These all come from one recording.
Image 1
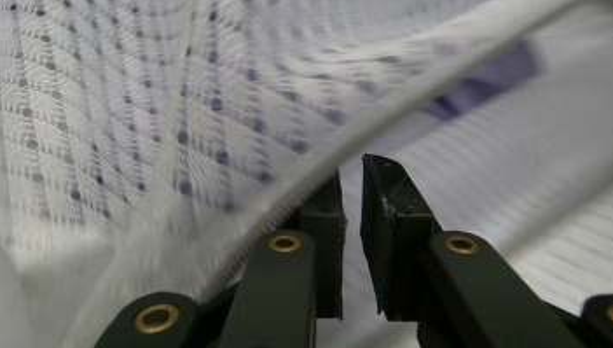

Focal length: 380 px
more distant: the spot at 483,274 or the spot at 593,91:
The spot at 593,91.
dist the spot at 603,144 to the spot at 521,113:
37 mm.
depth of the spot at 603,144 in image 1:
166 mm.
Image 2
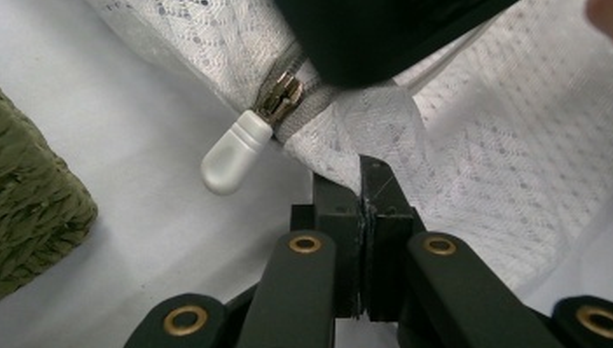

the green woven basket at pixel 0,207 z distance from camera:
79 mm.
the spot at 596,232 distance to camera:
130 mm.
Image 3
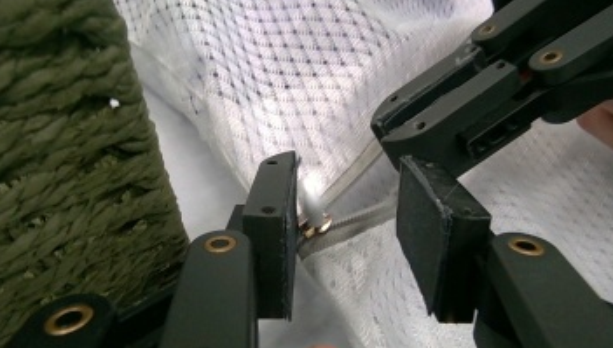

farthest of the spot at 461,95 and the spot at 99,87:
The spot at 461,95.
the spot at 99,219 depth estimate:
82 mm.
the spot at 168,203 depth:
93 mm.
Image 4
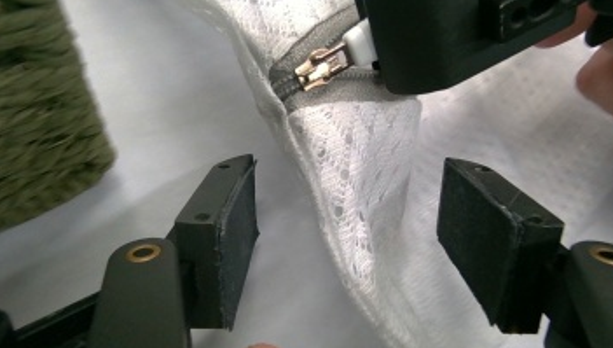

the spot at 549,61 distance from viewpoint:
179 mm.
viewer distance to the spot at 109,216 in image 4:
103 mm.
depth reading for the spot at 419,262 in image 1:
73 mm.
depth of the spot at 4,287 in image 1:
104 mm.
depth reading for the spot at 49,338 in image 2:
94 mm.
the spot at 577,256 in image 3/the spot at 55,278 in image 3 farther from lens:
The spot at 577,256 in image 3.
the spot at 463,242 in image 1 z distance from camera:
70 mm.
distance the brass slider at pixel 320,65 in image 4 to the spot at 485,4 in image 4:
34 mm.
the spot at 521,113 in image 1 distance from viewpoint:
175 mm.
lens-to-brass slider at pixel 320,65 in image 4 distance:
84 mm.
